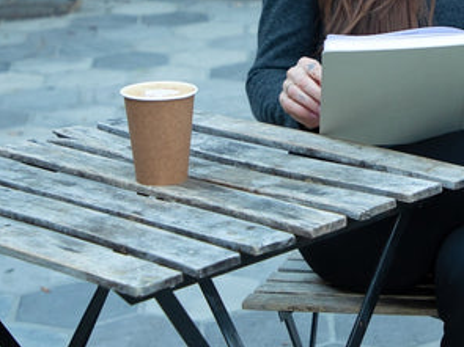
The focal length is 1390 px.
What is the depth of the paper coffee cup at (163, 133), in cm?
173.1
